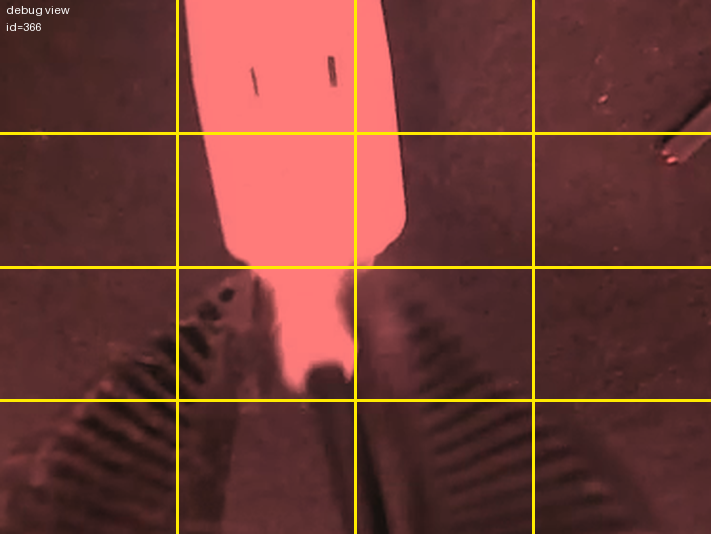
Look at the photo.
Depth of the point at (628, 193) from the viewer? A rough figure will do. Approximately 16 cm.
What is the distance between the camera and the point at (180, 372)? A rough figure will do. Approximately 11 cm.
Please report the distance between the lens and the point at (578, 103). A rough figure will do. Approximately 15 cm.
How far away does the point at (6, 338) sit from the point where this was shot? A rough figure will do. Approximately 18 cm.
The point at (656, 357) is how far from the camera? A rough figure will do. Approximately 18 cm.
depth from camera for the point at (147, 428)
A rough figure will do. Approximately 10 cm.
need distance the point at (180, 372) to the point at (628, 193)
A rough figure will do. Approximately 9 cm.
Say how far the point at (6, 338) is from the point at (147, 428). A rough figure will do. Approximately 9 cm.
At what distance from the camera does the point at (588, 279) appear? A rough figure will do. Approximately 17 cm.
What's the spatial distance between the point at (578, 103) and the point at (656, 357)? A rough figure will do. Approximately 6 cm.
